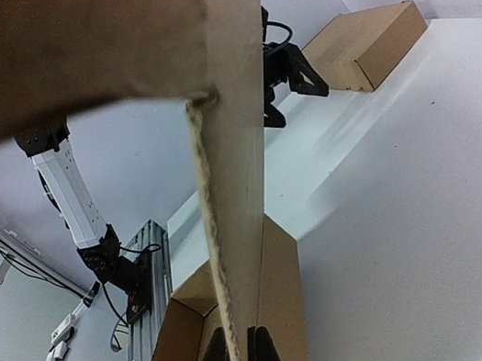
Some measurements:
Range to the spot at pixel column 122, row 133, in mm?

684

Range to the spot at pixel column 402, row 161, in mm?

336

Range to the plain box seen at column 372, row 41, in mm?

450

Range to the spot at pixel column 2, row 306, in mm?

1142

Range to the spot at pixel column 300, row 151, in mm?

527

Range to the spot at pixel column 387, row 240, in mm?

289

